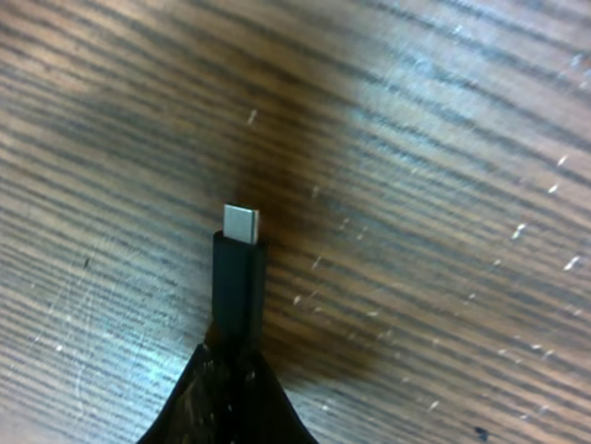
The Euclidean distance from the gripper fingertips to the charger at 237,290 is 0.021 m.
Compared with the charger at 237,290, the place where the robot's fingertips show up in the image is lower.
